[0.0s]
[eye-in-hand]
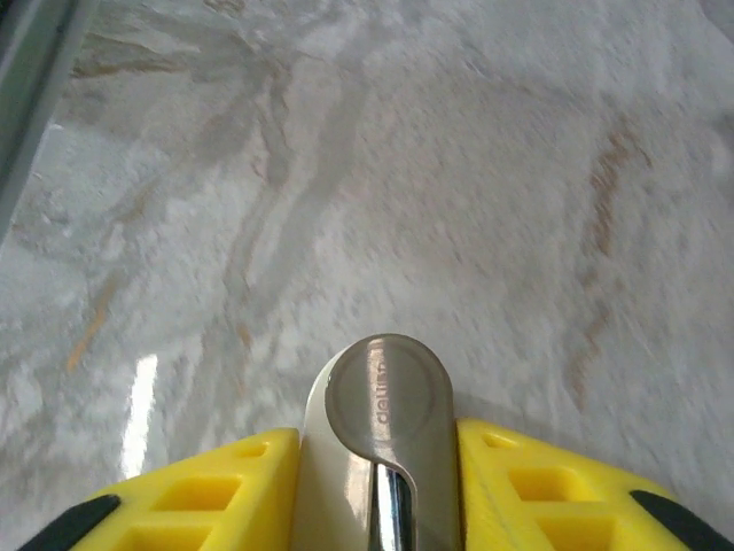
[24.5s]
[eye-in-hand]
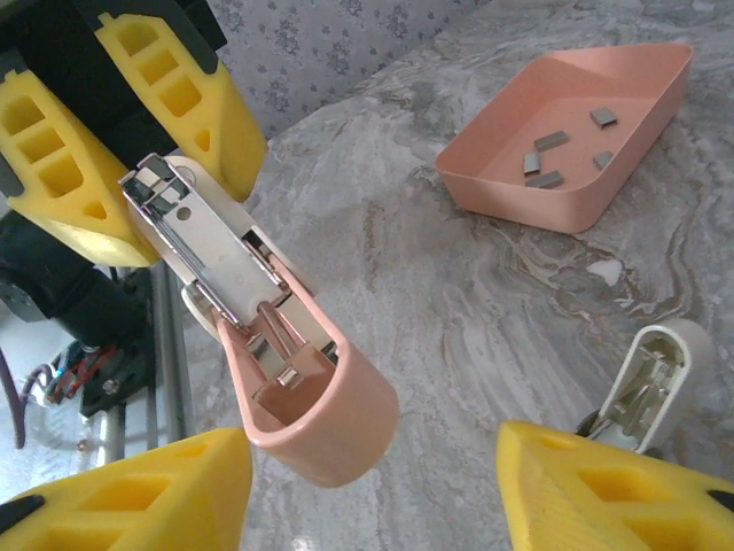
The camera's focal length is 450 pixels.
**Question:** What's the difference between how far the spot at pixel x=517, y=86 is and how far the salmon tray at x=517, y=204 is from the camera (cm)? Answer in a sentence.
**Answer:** The distance from the camera to the spot at pixel x=517, y=86 exceeds that to the salmon tray at x=517, y=204 by 8.9 cm.

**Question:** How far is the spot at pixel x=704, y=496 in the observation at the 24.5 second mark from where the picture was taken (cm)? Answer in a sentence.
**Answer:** The camera is separated from the spot at pixel x=704, y=496 in the observation at the 24.5 second mark by 6.1 cm.

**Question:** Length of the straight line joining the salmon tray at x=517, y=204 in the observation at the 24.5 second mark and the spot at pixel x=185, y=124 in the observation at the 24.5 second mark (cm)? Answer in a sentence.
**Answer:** From the salmon tray at x=517, y=204 in the observation at the 24.5 second mark to the spot at pixel x=185, y=124 in the observation at the 24.5 second mark it is 24.4 cm.

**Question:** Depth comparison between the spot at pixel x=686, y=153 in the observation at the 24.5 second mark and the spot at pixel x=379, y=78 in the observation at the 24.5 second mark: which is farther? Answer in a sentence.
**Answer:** From the camera's viewpoint, the farther of the spot at pixel x=686, y=153 in the observation at the 24.5 second mark and the spot at pixel x=379, y=78 in the observation at the 24.5 second mark is the spot at pixel x=379, y=78 in the observation at the 24.5 second mark.

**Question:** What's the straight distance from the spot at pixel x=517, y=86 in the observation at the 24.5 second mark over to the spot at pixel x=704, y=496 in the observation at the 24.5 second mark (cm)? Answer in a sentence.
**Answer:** The distance of the spot at pixel x=517, y=86 in the observation at the 24.5 second mark from the spot at pixel x=704, y=496 in the observation at the 24.5 second mark is about 40.7 cm.

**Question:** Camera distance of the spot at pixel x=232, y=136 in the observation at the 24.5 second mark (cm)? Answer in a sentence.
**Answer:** The distance between the camera and the spot at pixel x=232, y=136 in the observation at the 24.5 second mark comes out to 13.2 cm.

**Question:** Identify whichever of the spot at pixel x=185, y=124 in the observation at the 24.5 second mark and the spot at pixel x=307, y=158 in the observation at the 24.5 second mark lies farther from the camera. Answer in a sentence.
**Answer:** Between the spot at pixel x=185, y=124 in the observation at the 24.5 second mark and the spot at pixel x=307, y=158 in the observation at the 24.5 second mark, the greater distance from the camera belongs to the spot at pixel x=307, y=158 in the observation at the 24.5 second mark.

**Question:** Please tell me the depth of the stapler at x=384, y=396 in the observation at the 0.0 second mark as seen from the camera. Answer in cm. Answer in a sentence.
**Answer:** From the look of it, the stapler at x=384, y=396 in the observation at the 0.0 second mark is 7.8 cm from the camera.

